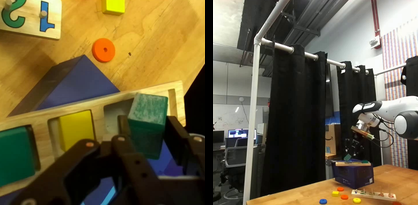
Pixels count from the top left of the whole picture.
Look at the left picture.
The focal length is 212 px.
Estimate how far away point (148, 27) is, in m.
0.376
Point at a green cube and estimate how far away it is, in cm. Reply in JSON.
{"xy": [147, 112], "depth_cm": 15.6}
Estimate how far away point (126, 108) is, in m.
0.188
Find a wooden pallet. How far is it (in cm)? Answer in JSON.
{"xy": [42, 141], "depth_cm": 15.3}
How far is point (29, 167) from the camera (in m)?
0.141
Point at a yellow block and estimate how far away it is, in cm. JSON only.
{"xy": [76, 128], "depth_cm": 16.4}
